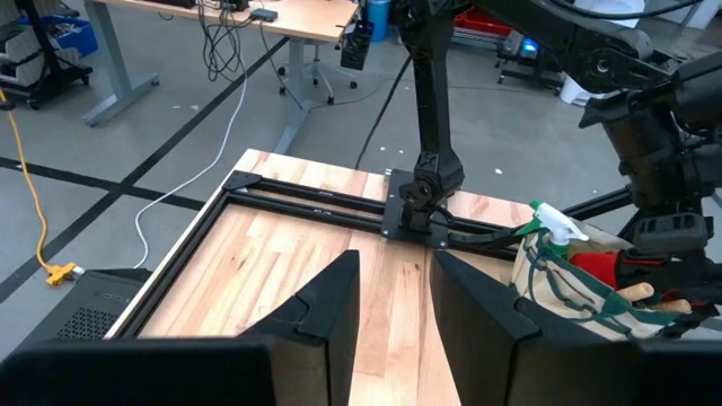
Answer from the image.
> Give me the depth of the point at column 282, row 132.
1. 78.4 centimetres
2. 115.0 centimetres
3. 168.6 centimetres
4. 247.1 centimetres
4
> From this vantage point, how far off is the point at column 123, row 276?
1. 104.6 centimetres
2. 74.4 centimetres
2
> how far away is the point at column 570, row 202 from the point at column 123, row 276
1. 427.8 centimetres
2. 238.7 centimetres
2
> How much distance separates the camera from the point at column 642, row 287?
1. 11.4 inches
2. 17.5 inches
2
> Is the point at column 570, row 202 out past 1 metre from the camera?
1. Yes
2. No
1
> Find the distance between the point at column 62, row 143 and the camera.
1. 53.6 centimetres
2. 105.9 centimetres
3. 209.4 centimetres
3
